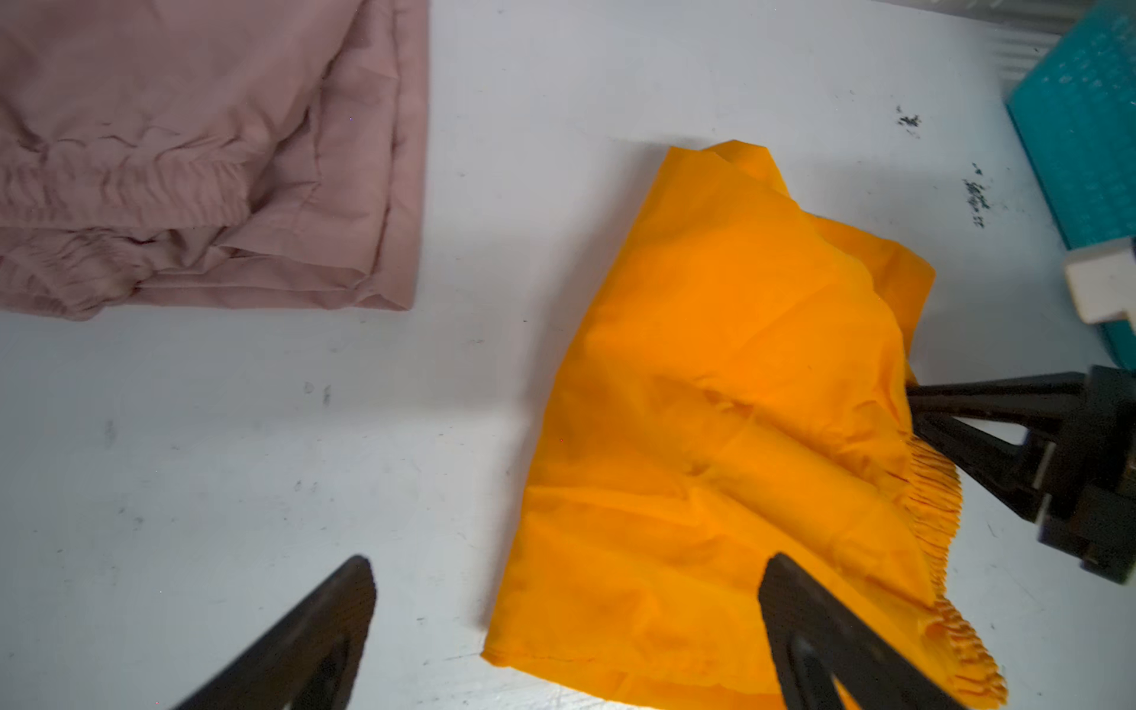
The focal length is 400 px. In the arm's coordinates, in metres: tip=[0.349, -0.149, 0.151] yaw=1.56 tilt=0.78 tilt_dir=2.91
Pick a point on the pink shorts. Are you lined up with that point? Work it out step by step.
Pink shorts: at (184, 152)
Where the gripper would land if lowered vertically: (509, 518)
Error right in the picture ≈ -0.162 m
Error up in the picture ≈ 0.158 m
Picture right, in the arm's axes = (cos(yaw), sin(yaw)) = (cos(1.56), sin(1.56)) = (0.011, 1.000)
Picture up, in the arm's axes = (-sin(yaw), cos(yaw)) = (-1.000, 0.011)
Move = error right · picture right + error up · picture up = -0.162 · (0.011, 1.000) + 0.158 · (-1.000, 0.011) = (-0.160, -0.160) m
Goal = tip + move = (0.349, -0.149) + (-0.160, -0.160) = (0.189, -0.309) m
Distance to move = √((-0.160)² + (-0.160)²) = 0.226 m
Lined up (within 0.02 m)? 0.226 ≥ 0.02, so no
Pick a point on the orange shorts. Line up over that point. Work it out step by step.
Orange shorts: at (707, 399)
Where the gripper would land if lowered vertically: (509, 518)
Error right in the picture ≈ 0.104 m
Error up in the picture ≈ 0.058 m
Picture right, in the arm's axes = (cos(yaw), sin(yaw)) = (cos(1.56), sin(1.56)) = (0.011, 1.000)
Picture up, in the arm's axes = (-sin(yaw), cos(yaw)) = (-1.000, 0.011)
Move = error right · picture right + error up · picture up = 0.104 · (0.011, 1.000) + 0.058 · (-1.000, 0.011) = (-0.057, 0.105) m
Goal = tip + move = (0.349, -0.149) + (-0.057, 0.105) = (0.292, -0.044) m
Distance to move = √((-0.057)² + 0.105²) = 0.119 m
Already lined up (within 0.02 m)? 0.119 ≥ 0.02, so no
